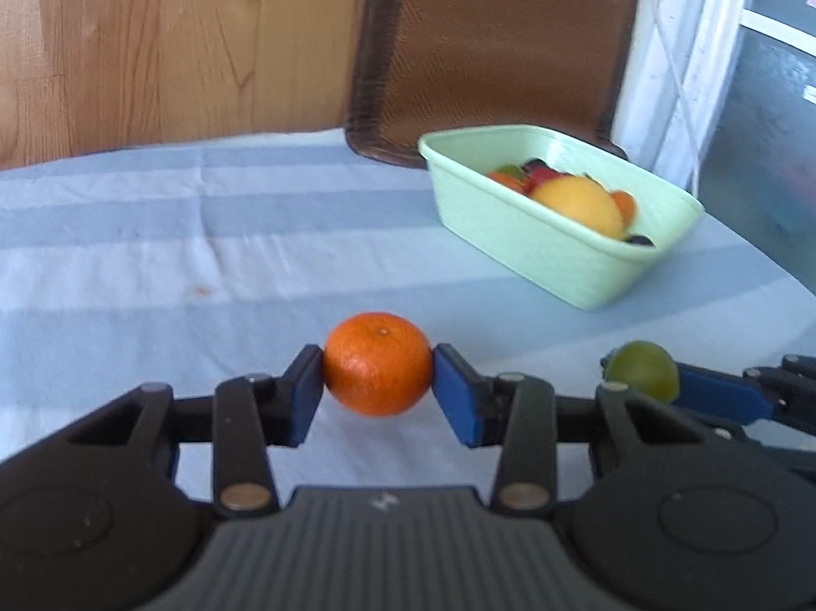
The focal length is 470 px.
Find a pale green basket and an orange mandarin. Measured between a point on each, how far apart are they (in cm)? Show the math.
Pale green basket: at (563, 248), depth ≈ 23.7 cm
Orange mandarin: at (377, 362), depth ≈ 13.5 cm
Offset in the image plane ≈ 10.2 cm
Depth offset = 23.7 − 13.5 = 10.2 cm
Straight-line distance = √(offset in the image plane² + depth offset²) = √(10.2² + 10.2²) = 14.4 cm
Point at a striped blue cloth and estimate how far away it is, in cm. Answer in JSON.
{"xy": [88, 267], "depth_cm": 22.1}
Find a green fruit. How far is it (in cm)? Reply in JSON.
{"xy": [643, 369], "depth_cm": 15.1}
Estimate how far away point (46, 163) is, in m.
0.34
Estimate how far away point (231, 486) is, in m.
0.06
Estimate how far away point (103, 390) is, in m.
0.16
